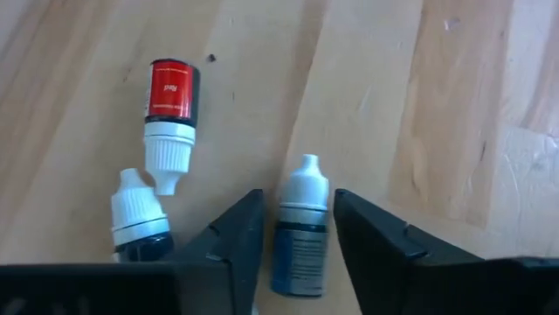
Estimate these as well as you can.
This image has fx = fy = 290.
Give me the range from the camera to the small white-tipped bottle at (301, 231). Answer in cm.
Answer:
9.7cm
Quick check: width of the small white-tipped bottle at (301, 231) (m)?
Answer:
0.018m
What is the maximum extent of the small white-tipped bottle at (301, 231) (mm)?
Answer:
49mm
